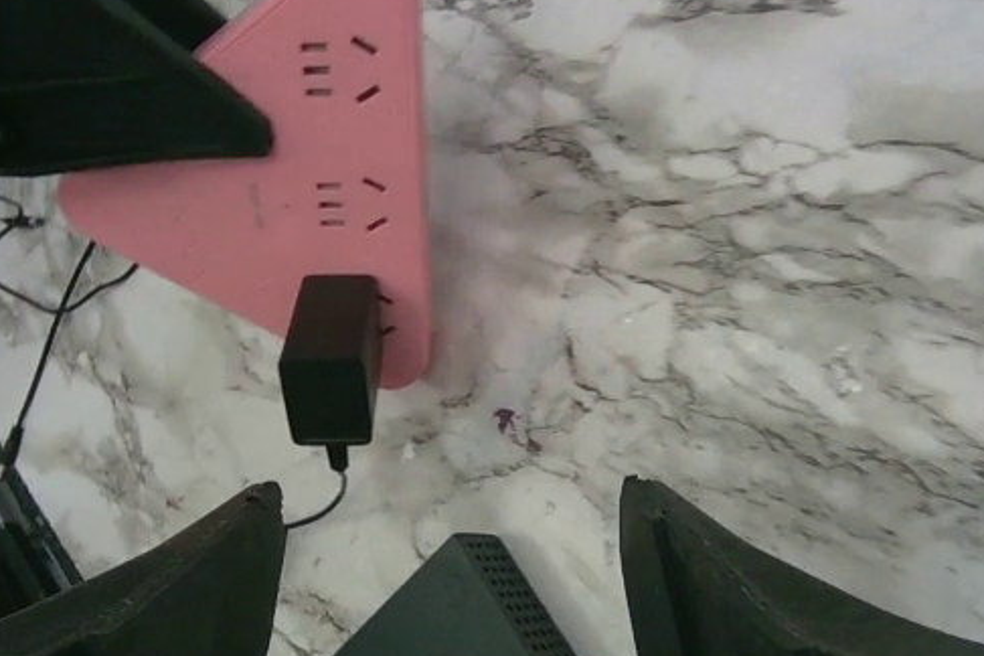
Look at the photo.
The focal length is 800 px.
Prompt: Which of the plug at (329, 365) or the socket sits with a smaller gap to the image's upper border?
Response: the socket

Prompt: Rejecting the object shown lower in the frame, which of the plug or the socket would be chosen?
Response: the socket

